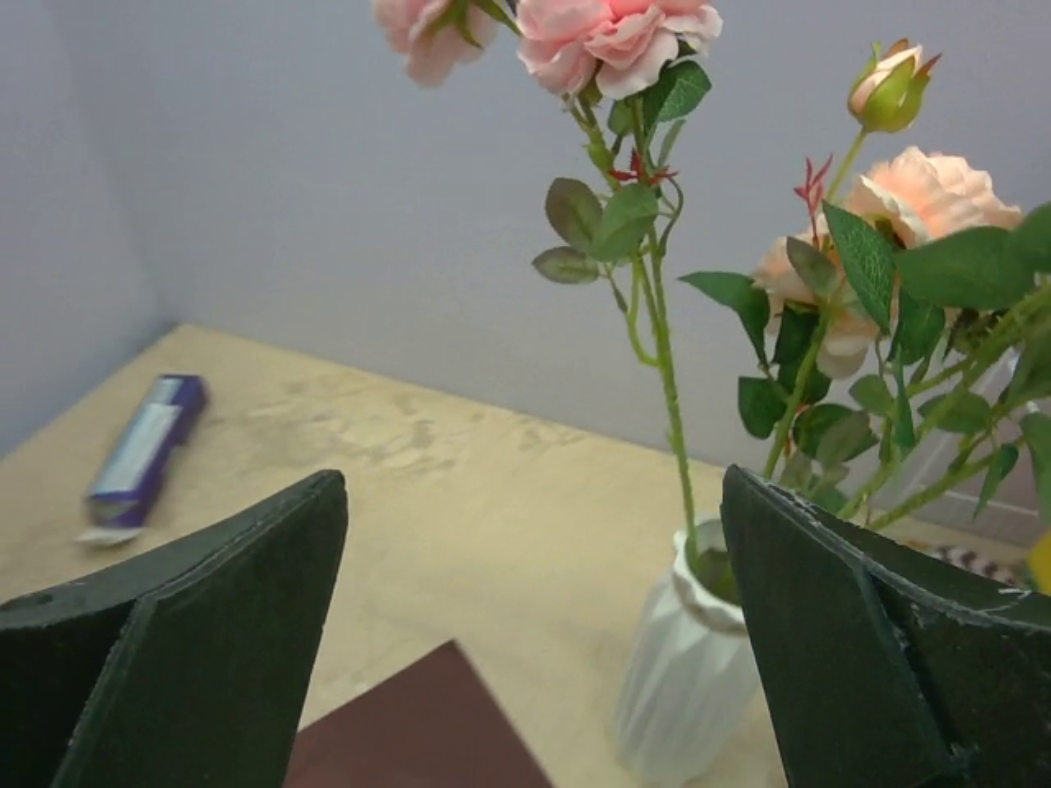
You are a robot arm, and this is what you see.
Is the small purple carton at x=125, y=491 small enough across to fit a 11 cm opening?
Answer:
Yep.
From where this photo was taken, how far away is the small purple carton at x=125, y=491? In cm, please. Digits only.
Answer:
60.2
